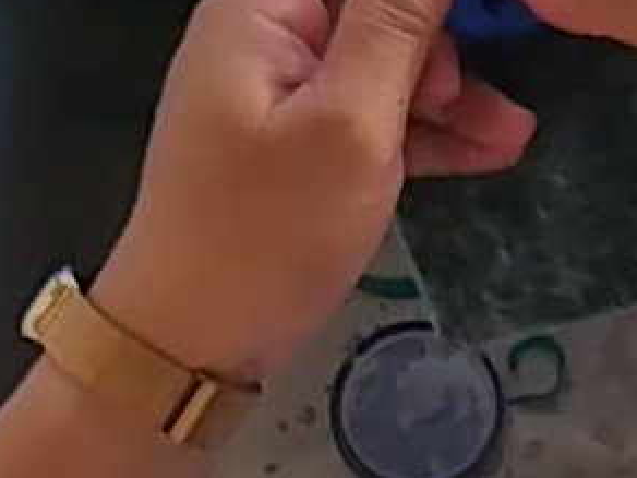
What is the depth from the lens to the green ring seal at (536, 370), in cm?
91.2
